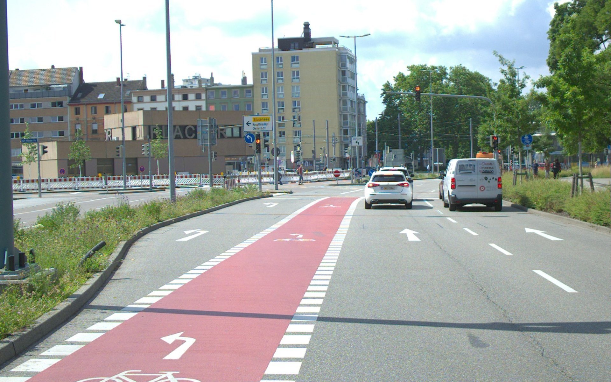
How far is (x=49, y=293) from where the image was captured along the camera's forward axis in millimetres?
11597

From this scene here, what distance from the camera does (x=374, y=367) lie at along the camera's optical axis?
8.28 meters

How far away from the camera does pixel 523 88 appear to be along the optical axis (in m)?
47.0

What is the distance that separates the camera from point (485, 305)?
12.0 meters

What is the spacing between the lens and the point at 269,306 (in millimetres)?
11989

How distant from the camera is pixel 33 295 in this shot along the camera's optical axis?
11.0 metres

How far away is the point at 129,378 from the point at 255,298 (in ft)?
15.8

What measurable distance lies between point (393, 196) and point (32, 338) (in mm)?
31997

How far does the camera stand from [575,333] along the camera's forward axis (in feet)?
33.1

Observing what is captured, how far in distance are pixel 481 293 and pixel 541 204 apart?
25421mm

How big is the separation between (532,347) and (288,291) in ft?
15.7

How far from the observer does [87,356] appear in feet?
28.7

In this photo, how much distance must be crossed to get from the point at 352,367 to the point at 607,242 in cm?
1491

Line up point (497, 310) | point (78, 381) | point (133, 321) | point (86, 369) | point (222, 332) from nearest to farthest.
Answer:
point (78, 381) → point (86, 369) → point (222, 332) → point (133, 321) → point (497, 310)

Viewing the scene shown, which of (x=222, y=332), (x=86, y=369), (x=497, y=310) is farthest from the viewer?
(x=497, y=310)

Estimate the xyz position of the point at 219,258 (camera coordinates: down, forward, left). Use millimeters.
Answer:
(1202, 18338, 1410)

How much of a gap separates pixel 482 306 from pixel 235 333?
3.31 metres

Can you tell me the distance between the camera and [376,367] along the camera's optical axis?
8.26 meters

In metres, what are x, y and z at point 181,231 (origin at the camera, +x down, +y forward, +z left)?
(1.07, 26.57, 2.97)

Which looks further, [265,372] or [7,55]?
[7,55]

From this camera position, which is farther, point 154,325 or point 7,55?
point 7,55

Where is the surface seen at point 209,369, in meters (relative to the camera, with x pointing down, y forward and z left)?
(1.35, 8.14, 0.70)
